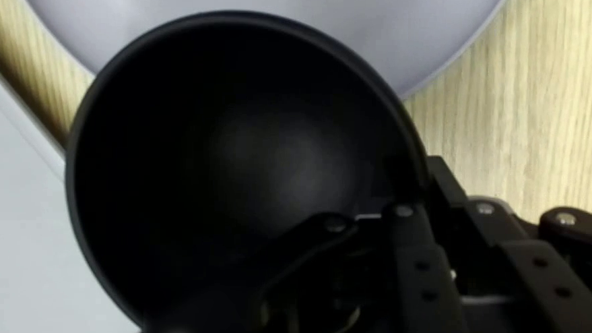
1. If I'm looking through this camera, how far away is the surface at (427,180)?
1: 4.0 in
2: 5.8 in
2
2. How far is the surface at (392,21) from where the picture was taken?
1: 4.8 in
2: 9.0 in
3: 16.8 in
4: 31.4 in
2
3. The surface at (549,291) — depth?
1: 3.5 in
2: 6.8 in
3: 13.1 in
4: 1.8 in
1
